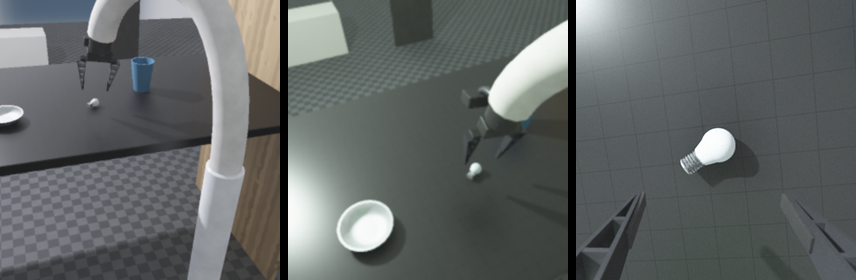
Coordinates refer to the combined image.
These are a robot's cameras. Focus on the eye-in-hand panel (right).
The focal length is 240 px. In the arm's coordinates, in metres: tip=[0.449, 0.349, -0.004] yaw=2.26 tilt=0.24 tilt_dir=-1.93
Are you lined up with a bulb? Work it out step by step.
Bulb: pixel (710, 150)
Spot straight below the gripper: (716, 168)
Offset right in the picture ≈ -0.004 m
Offset up in the picture ≈ 0.017 m
Picture right, in the arm's axes = (cos(yaw), sin(yaw)) = (cos(2.26), sin(2.26)) = (-0.636, 0.772)
Picture up, in the arm's axes = (-sin(yaw), cos(yaw)) = (-0.772, -0.636)
Move = offset right × picture right + offset up × picture up = -0.004 × (-0.636, 0.772) + 0.017 × (-0.772, -0.636) = (-0.011, -0.014) m
Goal = tip + move = (0.449, 0.349) + (-0.011, -0.014) = (0.438, 0.335) m
Distance to move = √((-0.011)² + (-0.014)²) = 0.018 m
Lined up (within 0.02 m)? 0.018 < 0.02, so yes
